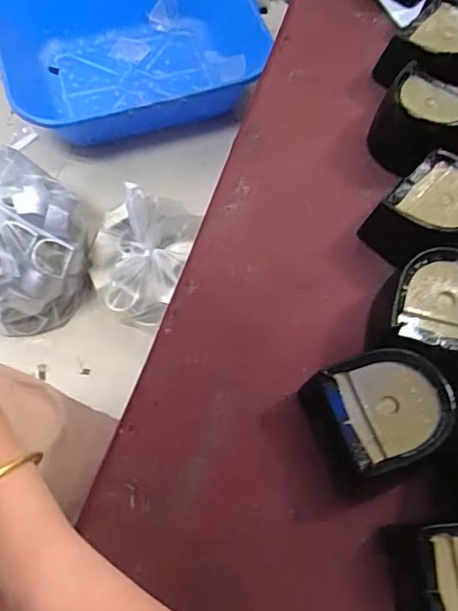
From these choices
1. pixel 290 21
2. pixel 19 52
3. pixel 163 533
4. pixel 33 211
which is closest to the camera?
pixel 163 533

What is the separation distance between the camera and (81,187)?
1.247 m

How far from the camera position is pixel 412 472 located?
0.268m

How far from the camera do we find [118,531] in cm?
25.9

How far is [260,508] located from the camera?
0.877ft

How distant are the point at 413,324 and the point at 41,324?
877 millimetres

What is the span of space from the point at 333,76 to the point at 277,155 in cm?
8.2

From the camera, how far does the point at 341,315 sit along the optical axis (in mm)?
311

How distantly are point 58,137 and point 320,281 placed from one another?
113.9 centimetres

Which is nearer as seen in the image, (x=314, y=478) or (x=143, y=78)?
(x=314, y=478)

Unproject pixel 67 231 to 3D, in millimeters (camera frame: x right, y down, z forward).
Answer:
(-291, -132, 953)

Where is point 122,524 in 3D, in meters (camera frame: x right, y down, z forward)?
(-0.054, 0.111, 0.261)

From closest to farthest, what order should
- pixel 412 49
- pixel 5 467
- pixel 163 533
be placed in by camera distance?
pixel 5 467
pixel 163 533
pixel 412 49

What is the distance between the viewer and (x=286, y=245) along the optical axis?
332 mm

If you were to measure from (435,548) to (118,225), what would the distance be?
2.878ft

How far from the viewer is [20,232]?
3.073 ft

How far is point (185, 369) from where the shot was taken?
0.980ft

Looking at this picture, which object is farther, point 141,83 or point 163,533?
point 141,83

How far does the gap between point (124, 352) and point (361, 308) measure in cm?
79.8

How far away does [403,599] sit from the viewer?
247 mm

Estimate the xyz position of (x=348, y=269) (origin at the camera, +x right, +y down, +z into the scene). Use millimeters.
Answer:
(73, -22, 327)

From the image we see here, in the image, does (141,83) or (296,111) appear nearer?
(296,111)

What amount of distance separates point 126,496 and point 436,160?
0.869 ft
